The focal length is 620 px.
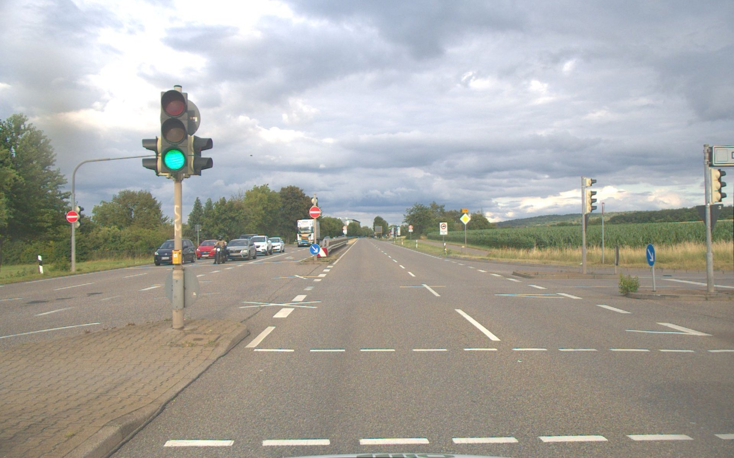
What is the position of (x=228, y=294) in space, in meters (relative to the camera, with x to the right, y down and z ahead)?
(-3.88, 1.78, 16.62)

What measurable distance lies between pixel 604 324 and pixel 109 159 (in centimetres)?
2943

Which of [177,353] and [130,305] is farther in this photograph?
[130,305]

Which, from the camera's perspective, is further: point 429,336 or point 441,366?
point 429,336

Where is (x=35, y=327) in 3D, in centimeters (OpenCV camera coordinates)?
(-589, 171, 1078)

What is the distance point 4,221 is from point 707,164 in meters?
31.5

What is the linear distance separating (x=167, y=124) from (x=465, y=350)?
5187 millimetres

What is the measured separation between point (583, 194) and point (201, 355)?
65.6 feet

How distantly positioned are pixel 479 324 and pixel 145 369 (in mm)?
5791

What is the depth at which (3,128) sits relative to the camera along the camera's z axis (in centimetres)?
3628

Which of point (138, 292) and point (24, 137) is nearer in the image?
point (138, 292)

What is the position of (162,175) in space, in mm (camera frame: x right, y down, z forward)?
(-3134, -704, 9187)

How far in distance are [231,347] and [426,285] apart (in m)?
11.8

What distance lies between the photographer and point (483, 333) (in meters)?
9.77

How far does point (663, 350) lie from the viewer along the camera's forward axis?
859 centimetres

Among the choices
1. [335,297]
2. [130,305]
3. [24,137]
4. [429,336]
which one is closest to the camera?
[429,336]

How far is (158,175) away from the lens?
9.11m

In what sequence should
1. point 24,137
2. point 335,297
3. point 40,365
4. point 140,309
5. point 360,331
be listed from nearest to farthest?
point 40,365 → point 360,331 → point 140,309 → point 335,297 → point 24,137

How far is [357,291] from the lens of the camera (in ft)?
56.4

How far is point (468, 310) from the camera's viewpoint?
12.9 m

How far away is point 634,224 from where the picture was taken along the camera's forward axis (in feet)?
200

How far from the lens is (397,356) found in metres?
7.89

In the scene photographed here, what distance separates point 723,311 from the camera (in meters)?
13.2
